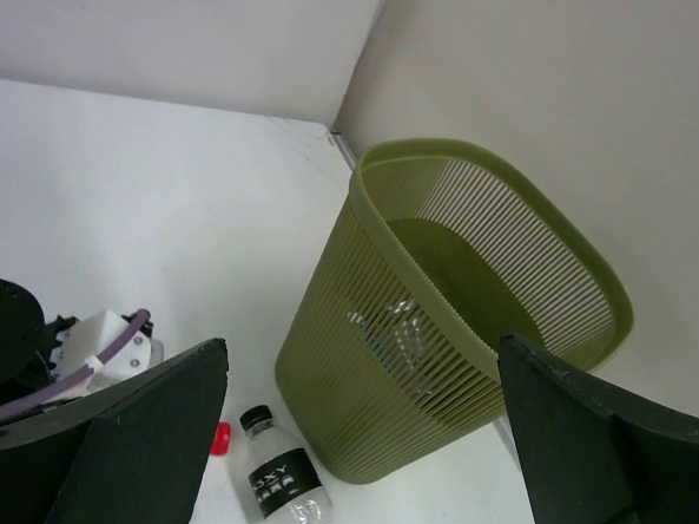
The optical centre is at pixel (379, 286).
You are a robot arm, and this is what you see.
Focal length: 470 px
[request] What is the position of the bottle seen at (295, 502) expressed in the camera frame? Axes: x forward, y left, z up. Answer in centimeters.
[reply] (42.2, 7.7, -19.6)
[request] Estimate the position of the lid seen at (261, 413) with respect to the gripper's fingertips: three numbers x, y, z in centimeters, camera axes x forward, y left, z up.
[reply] (33.4, 11.8, -11.2)
